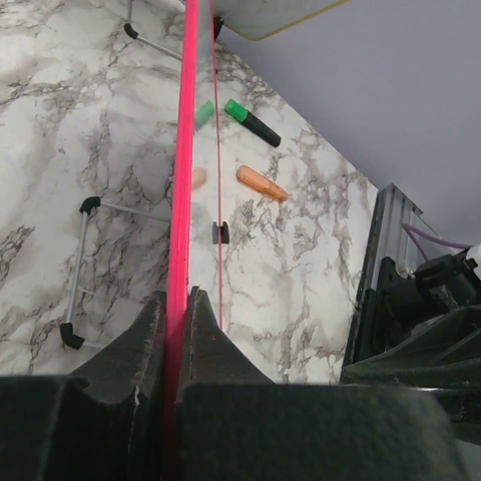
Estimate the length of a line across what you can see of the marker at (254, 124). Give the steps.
True span: about 10.5 cm
Opposite edges: (226, 103), (278, 143)
Span in the image = sqrt((278 - 226)^2 + (143 - 103)^2) = 66 px
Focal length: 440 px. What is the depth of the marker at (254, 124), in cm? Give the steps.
Depth = focal length * true span / span in the image = 440 * 10.5 / 66 = 70.0 cm
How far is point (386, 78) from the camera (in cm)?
74.2
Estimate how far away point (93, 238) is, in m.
0.43
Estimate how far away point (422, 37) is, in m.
0.69
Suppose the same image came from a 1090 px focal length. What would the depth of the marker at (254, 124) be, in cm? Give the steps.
Depth = focal length * true span / span in the image = 1090 * 10.5 / 66 = 173.4 cm
